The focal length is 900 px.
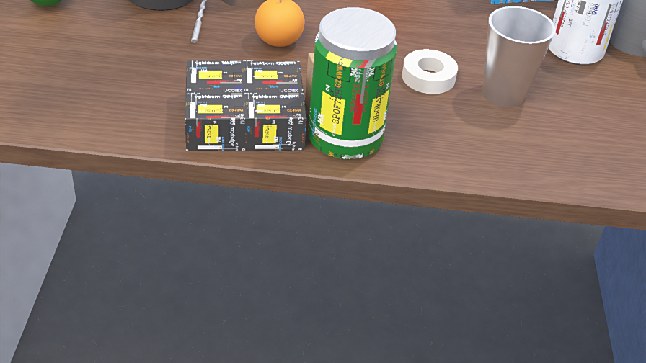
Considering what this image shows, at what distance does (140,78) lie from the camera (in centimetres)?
105.7

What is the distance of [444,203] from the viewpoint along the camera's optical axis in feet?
3.17

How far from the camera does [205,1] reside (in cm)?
117.7

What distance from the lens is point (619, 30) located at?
1.16 metres

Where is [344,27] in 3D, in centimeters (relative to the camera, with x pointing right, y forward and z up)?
(2.2, 90.3, 15.4)

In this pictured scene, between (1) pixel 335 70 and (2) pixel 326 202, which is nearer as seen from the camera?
(1) pixel 335 70

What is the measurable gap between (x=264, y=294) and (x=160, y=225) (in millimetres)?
322

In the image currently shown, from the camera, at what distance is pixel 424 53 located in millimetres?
1103

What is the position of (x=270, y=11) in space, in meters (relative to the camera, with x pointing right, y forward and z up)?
(-0.063, 1.087, 0.204)

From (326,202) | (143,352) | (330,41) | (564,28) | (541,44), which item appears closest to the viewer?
(330,41)

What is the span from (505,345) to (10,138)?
4.258 ft

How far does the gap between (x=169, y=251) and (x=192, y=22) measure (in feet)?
3.36

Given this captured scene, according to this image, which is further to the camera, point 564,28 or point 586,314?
point 586,314

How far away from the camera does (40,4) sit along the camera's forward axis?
1136 millimetres

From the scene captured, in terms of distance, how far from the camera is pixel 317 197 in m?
2.26

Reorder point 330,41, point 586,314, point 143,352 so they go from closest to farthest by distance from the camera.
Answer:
point 330,41 → point 143,352 → point 586,314

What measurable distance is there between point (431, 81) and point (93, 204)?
132.5 centimetres

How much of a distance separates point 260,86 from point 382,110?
140 mm

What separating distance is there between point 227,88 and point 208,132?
58 mm

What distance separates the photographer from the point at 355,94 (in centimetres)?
91.1

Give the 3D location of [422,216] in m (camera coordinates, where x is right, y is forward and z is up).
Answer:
(0.247, 2.234, -0.086)

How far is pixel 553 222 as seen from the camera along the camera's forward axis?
2.25m

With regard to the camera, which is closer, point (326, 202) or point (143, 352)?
point (143, 352)
